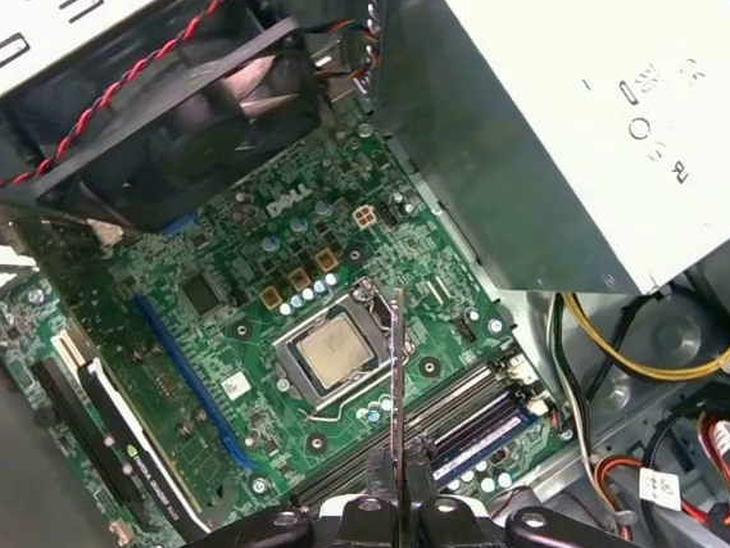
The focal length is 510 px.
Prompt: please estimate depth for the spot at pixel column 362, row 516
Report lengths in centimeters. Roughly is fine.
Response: Around 11 cm

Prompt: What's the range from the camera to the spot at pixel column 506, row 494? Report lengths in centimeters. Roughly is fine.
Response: Around 29 cm

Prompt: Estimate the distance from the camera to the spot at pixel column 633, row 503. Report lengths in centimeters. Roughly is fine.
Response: Around 25 cm

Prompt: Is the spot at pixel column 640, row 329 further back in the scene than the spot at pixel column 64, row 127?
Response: Yes

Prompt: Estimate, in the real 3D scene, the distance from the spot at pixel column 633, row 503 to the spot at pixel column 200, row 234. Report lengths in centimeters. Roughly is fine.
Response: Around 26 cm

